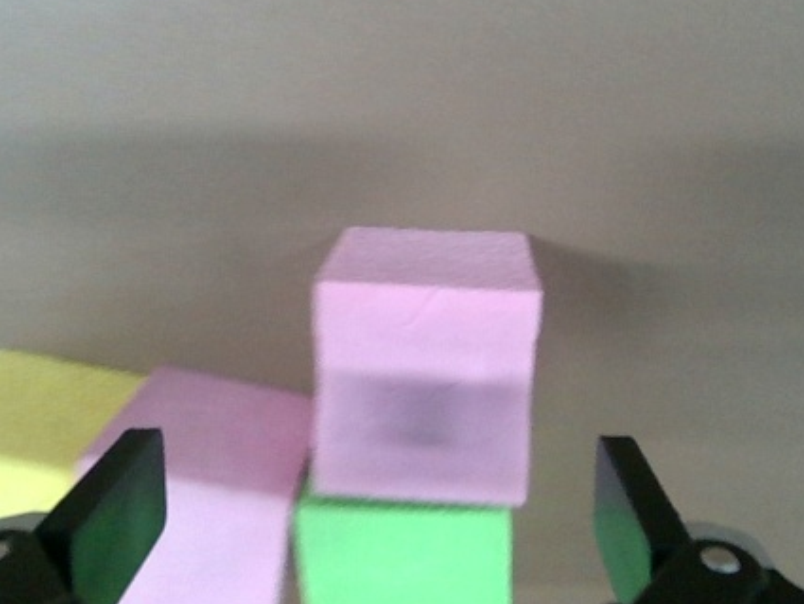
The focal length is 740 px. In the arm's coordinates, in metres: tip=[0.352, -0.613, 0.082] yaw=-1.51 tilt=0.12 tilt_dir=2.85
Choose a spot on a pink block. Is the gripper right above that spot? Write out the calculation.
Pink block: at (424, 315)
Going straight down, the gripper lands at: (393, 409)
Error right in the image ≈ 0.010 m
Error up in the image ≈ 0.026 m
Image right, in the arm's axes = (cos(yaw), sin(yaw)) = (cos(-1.51), sin(-1.51)) = (0.061, -0.998)
Image up, in the arm's axes = (-sin(yaw), cos(yaw)) = (0.998, 0.061)
Move = error right · image right + error up · image up = 0.010 · (0.061, -0.998) + 0.026 · (0.998, 0.061) = (0.027, -0.008) m
Goal = tip + move = (0.352, -0.613) + (0.027, -0.008) = (0.379, -0.621) m
Length of the move = √(0.027² + (-0.008)²) = 0.028 m
Lined up (within 0.02 m)? 0.028 ≥ 0.02, so no
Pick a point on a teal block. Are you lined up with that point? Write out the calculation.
Teal block: at (390, 570)
Going straight down, the gripper lands at: (393, 409)
Error right in the image ≈ -0.002 m
Error up in the image ≈ -0.050 m
Image right, in the arm's axes = (cos(yaw), sin(yaw)) = (cos(-1.51), sin(-1.51)) = (0.061, -0.998)
Image up, in the arm's axes = (-sin(yaw), cos(yaw)) = (0.998, 0.061)
Move = error right · image right + error up · image up = -0.002 · (0.061, -0.998) + (-0.050) · (0.998, 0.061) = (-0.050, -0.001) m
Goal = tip + move = (0.352, -0.613) + (-0.050, -0.001) = (0.302, -0.614) m
Length of the move = √((-0.050)² + (-0.001)²) = 0.050 m
Lined up (within 0.02 m)? 0.050 ≥ 0.02, so no
